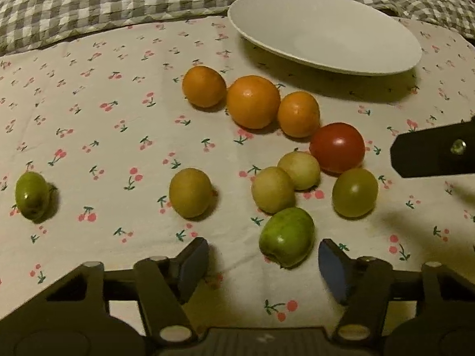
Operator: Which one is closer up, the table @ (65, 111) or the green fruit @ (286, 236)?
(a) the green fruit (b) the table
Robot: a
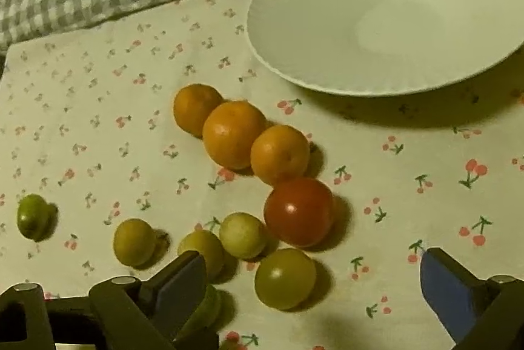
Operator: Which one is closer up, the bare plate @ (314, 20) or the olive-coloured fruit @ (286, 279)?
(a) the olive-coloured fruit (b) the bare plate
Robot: a
